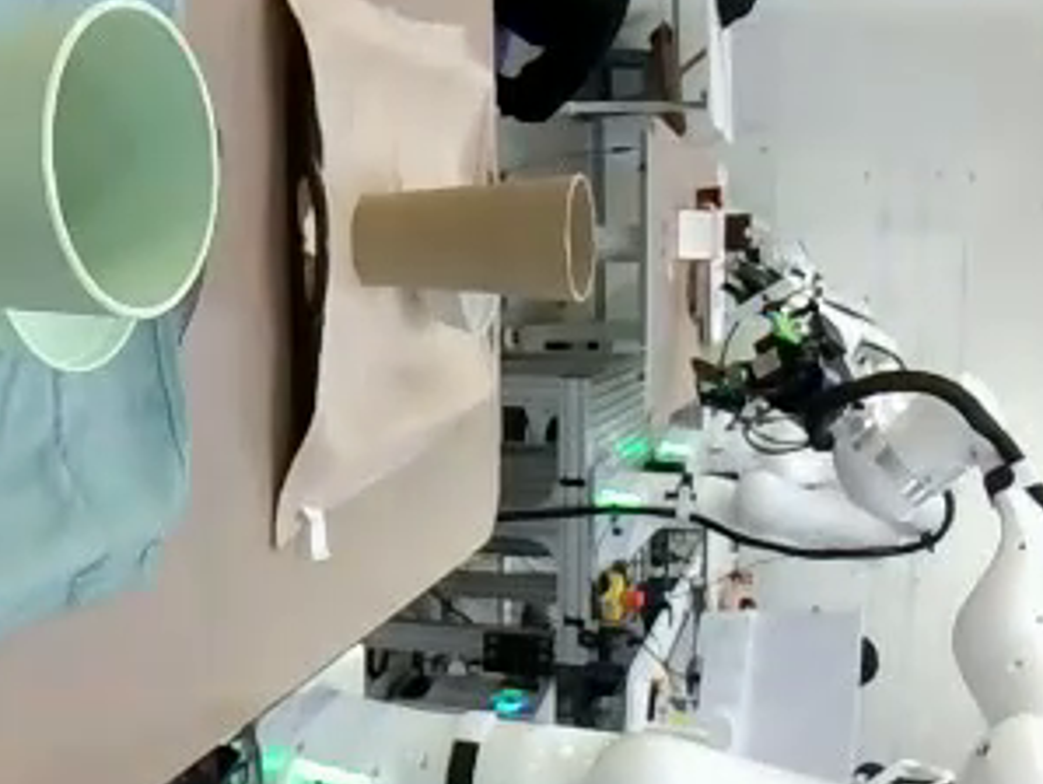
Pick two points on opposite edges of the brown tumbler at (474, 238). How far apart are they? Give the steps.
Physical size: about 6.9 cm
Edges: (474, 187), (474, 288)
Size in the image = 288 - 187 = 101 px
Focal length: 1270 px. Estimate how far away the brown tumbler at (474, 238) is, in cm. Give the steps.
Depth = focal length * physical size / size in the image = 1270 * 6.9 / 101 = 86.8 cm
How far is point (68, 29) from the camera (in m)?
0.30
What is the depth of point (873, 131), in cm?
477.7
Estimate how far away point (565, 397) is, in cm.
271.8
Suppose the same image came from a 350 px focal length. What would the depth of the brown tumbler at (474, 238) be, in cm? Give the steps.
Depth = focal length * physical size / size in the image = 350 * 6.9 / 101 = 23.9 cm
